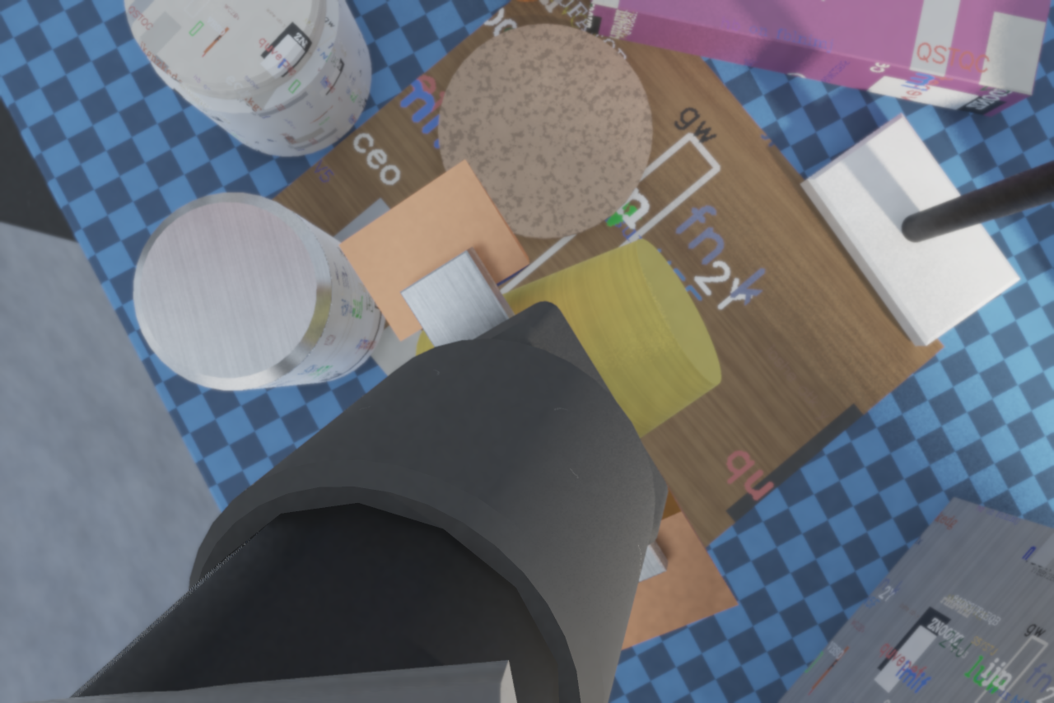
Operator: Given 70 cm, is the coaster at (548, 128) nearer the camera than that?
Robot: yes
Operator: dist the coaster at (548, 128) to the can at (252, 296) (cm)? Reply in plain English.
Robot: Just about 17.8 cm.
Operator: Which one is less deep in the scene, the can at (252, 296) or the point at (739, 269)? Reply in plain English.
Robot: Should be the can at (252, 296).
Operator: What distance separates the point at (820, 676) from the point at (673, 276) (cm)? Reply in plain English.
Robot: 21.5 cm or so.
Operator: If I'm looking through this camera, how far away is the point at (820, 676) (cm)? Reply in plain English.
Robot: Looks like 39.5 cm.
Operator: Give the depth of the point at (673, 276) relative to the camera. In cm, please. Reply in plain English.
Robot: It's about 29.4 cm away.
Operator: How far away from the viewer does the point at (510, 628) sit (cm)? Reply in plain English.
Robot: Somewhere near 12.4 cm.
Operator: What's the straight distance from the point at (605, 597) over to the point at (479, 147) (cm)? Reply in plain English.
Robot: approx 30.0 cm
